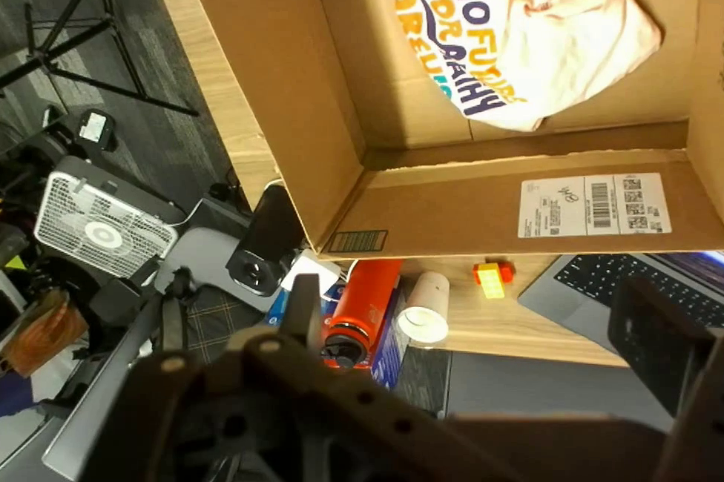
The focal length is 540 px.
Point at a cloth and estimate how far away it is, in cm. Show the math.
Location: (547, 58)
Endpoints: (408, 40), (661, 40)
Size in the image = 661 - 408 = 253 px
Physical size ~ 30.0 cm
Distance from the camera = focal length * physical size / size in the image = 540 * 30.0 / 253 = 64.0 cm
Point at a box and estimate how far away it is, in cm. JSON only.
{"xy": [445, 203], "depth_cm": 68.9}
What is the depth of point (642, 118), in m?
0.718
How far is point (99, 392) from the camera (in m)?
1.516
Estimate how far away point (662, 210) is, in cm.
57.5
